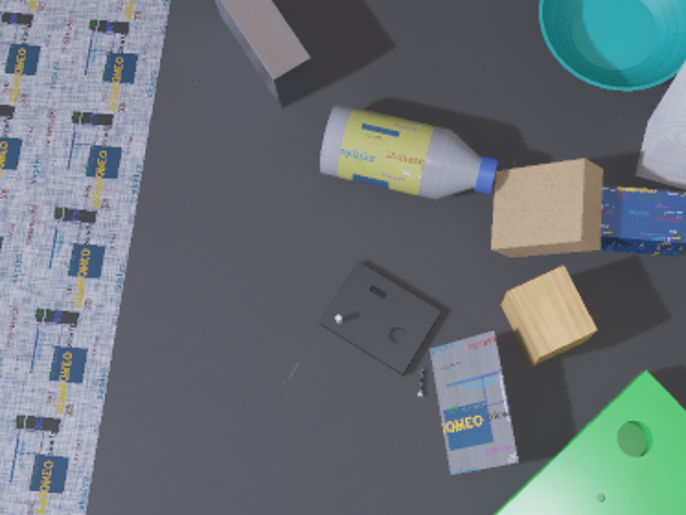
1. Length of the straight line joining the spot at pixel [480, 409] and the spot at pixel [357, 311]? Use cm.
approx. 12.6 centimetres
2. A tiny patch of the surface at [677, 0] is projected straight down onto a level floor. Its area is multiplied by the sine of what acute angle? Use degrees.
approx. 39°
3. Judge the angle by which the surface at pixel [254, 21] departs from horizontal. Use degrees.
approx. 0°
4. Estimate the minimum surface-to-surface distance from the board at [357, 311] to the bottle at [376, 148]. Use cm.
approx. 6.3 centimetres
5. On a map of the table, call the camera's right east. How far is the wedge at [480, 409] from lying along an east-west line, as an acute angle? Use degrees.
approx. 82°
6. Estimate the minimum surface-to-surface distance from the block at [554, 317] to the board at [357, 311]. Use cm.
approx. 4.9 centimetres
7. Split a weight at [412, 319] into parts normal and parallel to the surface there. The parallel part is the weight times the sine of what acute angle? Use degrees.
approx. 1°
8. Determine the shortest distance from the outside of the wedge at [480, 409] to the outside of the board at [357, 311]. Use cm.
approx. 0.7 centimetres
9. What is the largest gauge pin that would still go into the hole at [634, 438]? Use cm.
approx. 2.7 centimetres
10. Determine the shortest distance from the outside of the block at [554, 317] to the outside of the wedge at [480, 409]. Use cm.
approx. 2.1 centimetres
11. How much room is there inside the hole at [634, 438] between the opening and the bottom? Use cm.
approx. 2.4 centimetres
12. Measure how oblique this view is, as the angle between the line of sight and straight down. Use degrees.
approx. 13°
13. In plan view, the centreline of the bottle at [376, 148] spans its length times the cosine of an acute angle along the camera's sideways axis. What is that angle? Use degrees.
approx. 14°
